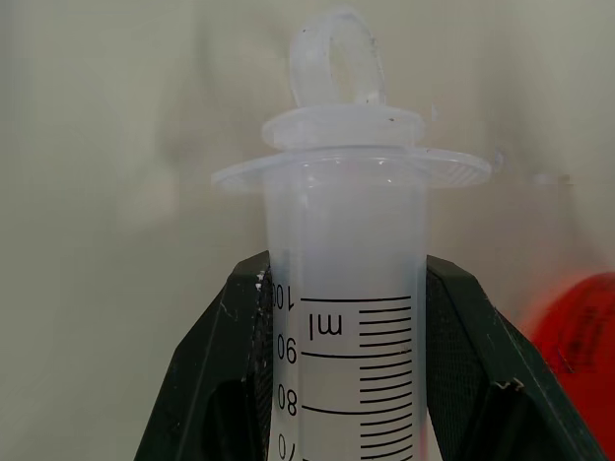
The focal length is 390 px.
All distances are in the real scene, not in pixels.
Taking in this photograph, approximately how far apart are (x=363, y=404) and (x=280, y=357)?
1.9cm

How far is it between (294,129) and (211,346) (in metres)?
0.046

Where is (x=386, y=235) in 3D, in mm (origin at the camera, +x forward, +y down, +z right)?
(78, 1, 16)

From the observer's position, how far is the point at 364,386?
0.255 ft

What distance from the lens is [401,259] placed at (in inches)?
3.07

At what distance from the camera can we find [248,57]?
0.352ft

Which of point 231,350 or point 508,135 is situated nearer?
point 231,350

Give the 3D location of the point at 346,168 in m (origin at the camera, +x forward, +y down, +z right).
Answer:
(0.077, -0.012, 0.008)

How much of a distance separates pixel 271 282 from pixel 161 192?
40 millimetres

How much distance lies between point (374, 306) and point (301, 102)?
0.159ft

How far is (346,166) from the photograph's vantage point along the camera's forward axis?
77mm

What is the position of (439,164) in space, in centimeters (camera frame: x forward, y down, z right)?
(8.1, -1.4, 2.7)

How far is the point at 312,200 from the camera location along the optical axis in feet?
0.256

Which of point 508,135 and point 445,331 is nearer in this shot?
point 445,331

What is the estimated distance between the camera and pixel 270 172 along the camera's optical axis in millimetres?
82

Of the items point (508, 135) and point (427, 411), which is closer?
point (427, 411)

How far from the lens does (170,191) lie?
0.101m

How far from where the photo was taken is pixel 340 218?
0.078 meters

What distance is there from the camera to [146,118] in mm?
101

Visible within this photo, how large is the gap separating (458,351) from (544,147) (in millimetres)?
110
